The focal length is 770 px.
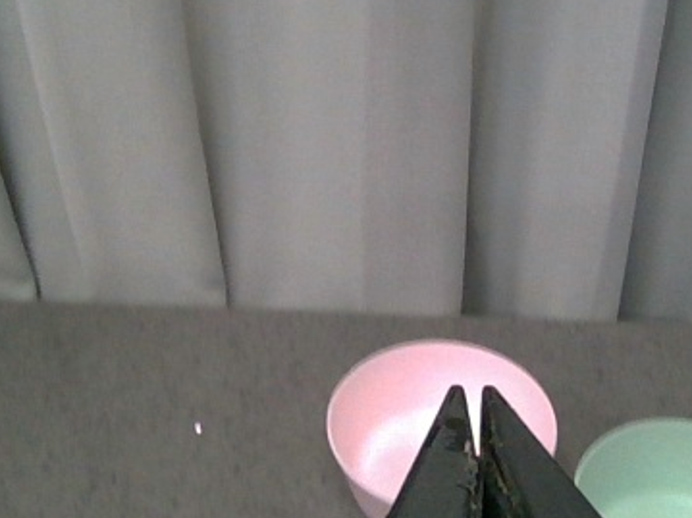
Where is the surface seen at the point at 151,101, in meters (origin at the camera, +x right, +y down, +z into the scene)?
(-0.115, -0.094, 0.461)

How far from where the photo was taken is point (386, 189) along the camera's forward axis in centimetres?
48.4

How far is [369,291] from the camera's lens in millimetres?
541

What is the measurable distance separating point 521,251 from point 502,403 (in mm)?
451

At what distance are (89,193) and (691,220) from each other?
407 millimetres

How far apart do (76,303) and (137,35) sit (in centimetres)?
22.3

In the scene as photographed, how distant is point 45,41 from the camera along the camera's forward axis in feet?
1.426

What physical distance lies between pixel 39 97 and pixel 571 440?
1.218 ft

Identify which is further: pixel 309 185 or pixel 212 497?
pixel 309 185

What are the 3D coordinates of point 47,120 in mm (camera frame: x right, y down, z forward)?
(-179, -84, 469)

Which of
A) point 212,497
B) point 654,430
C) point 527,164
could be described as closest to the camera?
point 654,430

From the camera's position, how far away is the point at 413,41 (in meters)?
0.429

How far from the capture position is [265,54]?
459 mm

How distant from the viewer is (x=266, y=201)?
0.521 m

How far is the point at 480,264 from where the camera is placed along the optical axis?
551mm

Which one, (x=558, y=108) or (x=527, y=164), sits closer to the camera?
(x=558, y=108)

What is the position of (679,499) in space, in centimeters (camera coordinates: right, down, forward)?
(17.4, 12.6, 39.3)

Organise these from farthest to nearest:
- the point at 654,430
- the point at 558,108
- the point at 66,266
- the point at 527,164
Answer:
the point at 66,266, the point at 527,164, the point at 558,108, the point at 654,430

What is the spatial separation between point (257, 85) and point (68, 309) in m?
0.225

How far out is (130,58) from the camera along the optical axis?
1.453 ft

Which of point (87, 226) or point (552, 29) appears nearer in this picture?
point (552, 29)

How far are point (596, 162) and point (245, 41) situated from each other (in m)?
0.227

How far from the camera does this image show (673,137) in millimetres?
496
